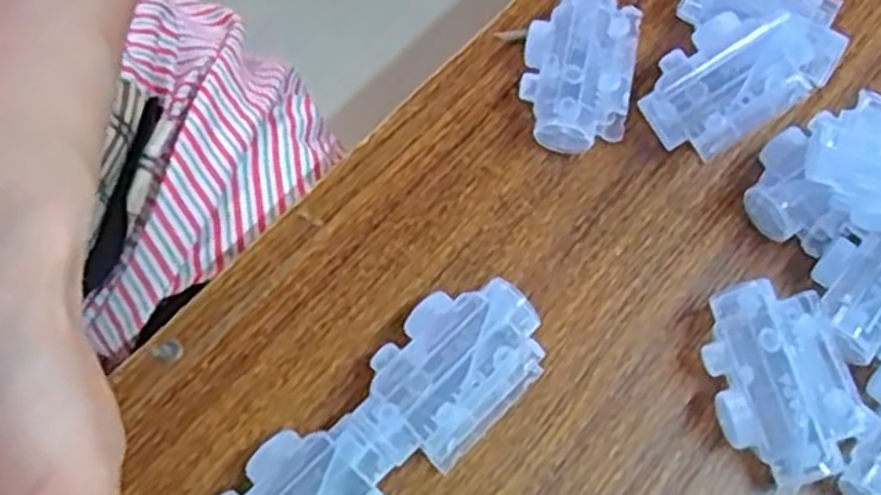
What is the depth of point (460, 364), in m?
0.31
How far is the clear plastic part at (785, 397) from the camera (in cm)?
32.6
